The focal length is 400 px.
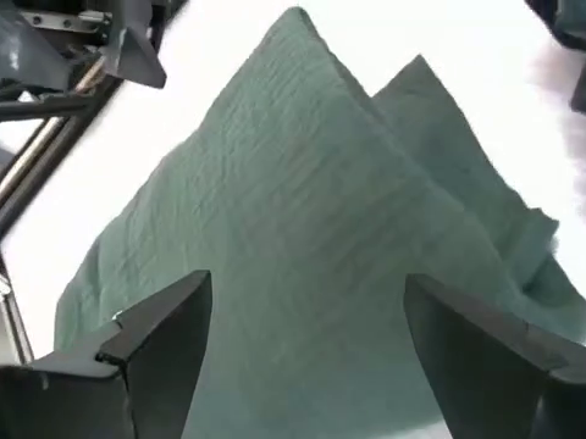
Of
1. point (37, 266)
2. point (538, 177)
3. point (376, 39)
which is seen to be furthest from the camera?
point (37, 266)

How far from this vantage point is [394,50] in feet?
0.961

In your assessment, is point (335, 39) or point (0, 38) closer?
point (0, 38)

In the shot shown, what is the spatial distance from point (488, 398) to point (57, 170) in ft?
1.944

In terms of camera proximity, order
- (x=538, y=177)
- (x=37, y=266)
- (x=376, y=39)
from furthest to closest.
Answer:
(x=37, y=266), (x=376, y=39), (x=538, y=177)

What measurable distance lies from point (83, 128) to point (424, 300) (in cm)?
56.7

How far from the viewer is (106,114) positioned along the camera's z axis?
1.735 ft

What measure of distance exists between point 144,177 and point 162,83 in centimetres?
11.7

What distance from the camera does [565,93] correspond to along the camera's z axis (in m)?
0.203

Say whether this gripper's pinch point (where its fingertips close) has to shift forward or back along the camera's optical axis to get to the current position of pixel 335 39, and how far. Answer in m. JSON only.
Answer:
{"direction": "forward", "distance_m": 0.233}

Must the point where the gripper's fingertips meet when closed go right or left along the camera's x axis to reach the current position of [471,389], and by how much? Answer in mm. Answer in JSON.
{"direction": "right", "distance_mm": 31}

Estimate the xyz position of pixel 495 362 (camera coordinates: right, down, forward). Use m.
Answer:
(0.035, 0.025, 0.071)

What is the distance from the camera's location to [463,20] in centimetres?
26.6

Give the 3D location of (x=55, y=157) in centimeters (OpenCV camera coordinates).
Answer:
(-32.5, -8.5, 52.0)

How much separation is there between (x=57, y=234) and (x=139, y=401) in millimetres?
456

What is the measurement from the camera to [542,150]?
7.75 inches

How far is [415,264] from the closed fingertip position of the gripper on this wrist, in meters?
0.051

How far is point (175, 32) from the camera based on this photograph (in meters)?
0.530

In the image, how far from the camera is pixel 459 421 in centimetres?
8.2

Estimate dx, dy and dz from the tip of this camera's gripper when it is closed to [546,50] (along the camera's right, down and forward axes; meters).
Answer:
(0.132, -0.110, 0.111)

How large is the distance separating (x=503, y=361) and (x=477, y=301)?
0.72 inches

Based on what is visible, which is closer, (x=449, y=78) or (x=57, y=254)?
(x=449, y=78)

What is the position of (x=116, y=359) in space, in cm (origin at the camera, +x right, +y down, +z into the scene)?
(-2.7, 2.1, 5.8)

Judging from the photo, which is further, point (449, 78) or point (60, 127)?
point (60, 127)

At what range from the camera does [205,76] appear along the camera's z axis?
1.370 ft

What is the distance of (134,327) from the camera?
6.9 centimetres

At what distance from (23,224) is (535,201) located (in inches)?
22.37
